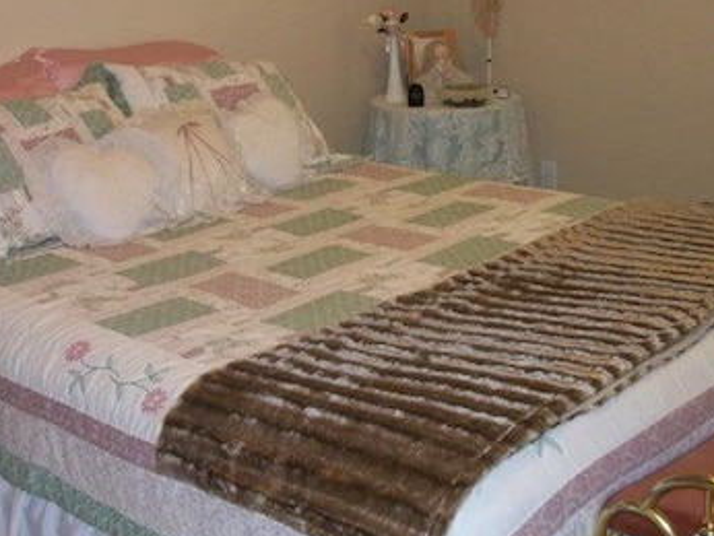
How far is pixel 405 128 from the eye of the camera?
4.07 m

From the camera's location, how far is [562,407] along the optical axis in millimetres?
1884

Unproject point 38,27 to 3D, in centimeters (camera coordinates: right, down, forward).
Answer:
(-92, -70, 338)

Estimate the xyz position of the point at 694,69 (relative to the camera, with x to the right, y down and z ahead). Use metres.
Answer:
(1.12, -0.67, 4.04)

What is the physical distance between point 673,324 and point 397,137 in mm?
2016

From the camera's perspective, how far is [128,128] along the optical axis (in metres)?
3.05

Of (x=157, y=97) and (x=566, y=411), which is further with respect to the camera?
(x=157, y=97)

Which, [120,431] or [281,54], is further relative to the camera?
[281,54]

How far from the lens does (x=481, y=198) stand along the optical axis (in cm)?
318

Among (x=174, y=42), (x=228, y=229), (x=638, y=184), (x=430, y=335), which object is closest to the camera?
(x=430, y=335)

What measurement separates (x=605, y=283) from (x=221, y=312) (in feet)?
2.58

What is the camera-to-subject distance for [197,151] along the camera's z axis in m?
3.07

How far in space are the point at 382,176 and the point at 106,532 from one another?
1607 mm

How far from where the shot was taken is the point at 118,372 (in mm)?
2148

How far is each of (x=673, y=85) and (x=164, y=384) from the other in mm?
2606

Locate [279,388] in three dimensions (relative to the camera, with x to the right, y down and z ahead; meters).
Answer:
(-0.13, 0.20, 1.99)

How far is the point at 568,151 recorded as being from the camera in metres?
4.46

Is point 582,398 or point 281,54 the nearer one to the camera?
point 582,398

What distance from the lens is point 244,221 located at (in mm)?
3042

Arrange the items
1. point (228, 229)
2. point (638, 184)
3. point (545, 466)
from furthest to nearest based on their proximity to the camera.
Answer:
point (638, 184) → point (228, 229) → point (545, 466)

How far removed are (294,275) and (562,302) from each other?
59 cm

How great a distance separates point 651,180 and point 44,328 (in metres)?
2.57

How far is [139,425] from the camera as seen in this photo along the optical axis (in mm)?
2052
